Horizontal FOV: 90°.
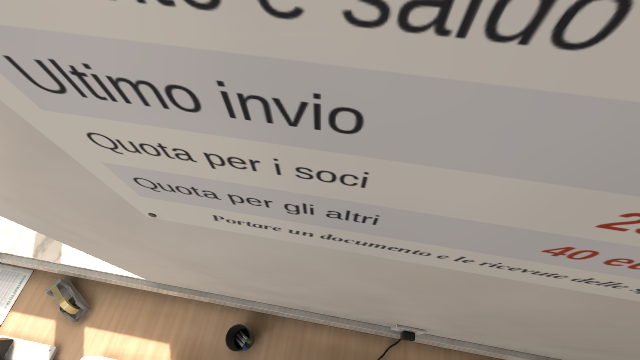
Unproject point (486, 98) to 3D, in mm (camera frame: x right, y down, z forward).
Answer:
(75, -37, 144)

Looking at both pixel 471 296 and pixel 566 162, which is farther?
pixel 471 296

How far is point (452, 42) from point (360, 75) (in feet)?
0.130

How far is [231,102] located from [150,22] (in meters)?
0.052

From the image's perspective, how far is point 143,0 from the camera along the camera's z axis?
5.14 inches

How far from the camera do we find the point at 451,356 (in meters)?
1.044

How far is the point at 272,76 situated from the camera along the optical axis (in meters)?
0.155

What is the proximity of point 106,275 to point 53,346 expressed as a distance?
283 millimetres

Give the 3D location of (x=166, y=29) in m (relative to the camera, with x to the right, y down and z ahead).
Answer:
(-0.068, -0.067, 0.141)

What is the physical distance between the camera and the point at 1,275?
1.170 meters

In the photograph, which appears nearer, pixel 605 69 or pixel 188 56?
pixel 605 69

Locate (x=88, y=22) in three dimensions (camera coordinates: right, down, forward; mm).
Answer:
(-106, -72, 146)

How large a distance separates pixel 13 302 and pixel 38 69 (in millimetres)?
1407

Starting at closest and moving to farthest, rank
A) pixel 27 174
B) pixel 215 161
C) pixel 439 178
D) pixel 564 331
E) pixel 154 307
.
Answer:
pixel 439 178 → pixel 215 161 → pixel 27 174 → pixel 564 331 → pixel 154 307

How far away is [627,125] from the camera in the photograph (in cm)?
14.3

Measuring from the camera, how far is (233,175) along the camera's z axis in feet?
0.841

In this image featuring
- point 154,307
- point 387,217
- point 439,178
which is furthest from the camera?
point 154,307

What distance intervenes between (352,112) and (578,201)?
0.521ft

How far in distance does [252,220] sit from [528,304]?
0.406m

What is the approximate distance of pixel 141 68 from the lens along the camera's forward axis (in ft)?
0.545

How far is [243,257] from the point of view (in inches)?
20.04

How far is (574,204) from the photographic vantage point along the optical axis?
0.206 metres

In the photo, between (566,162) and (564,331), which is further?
(564,331)
